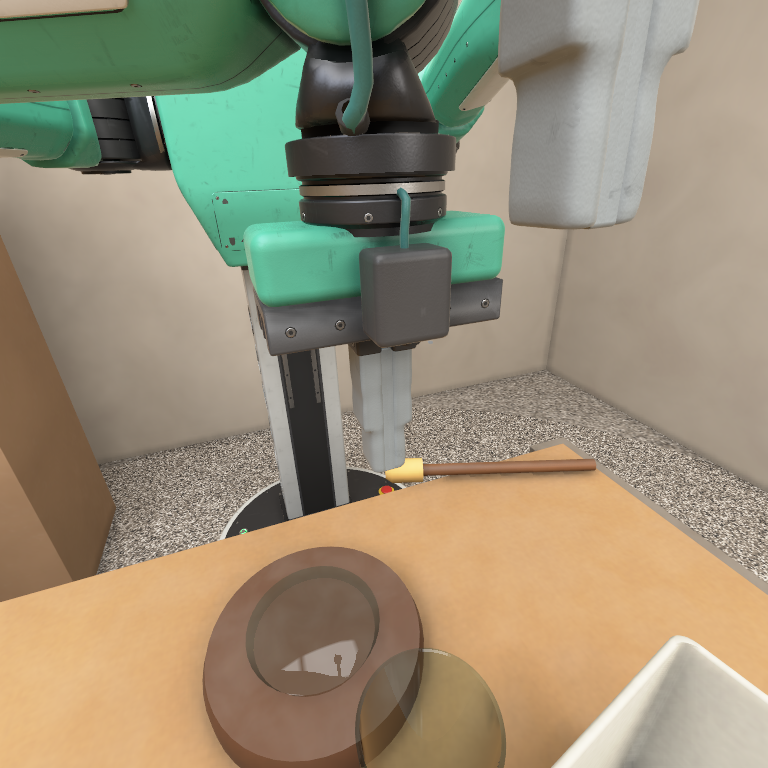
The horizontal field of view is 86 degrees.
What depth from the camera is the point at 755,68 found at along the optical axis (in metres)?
1.371

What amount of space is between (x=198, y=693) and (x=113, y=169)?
0.633m

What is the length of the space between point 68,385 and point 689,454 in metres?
2.650

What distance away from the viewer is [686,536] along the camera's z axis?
0.499m

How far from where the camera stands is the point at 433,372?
7.594ft

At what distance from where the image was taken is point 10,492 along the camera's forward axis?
40.36 inches

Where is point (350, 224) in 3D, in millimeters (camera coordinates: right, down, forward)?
(-13, -60, 156)

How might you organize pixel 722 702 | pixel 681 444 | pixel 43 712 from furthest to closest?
pixel 681 444
pixel 43 712
pixel 722 702

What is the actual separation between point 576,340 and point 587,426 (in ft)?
1.831

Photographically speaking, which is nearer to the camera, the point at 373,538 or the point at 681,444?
the point at 373,538

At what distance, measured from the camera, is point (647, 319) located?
1.899 meters

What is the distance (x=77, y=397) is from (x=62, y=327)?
0.304m

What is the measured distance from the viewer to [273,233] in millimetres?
152

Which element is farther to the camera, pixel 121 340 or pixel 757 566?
pixel 121 340

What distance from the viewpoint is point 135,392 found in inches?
70.75

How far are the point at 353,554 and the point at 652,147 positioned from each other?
209.8 cm

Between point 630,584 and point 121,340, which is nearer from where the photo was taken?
point 630,584

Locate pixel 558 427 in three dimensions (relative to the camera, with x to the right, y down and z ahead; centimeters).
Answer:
(85.6, 21.3, 201.8)

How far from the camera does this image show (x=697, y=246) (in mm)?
1640

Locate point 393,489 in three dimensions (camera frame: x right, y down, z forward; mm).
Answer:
(29, 321, 1252)

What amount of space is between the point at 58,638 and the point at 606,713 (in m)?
0.491

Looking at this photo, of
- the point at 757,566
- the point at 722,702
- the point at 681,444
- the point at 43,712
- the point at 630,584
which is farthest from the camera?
the point at 681,444

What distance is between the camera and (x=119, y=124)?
0.539 m
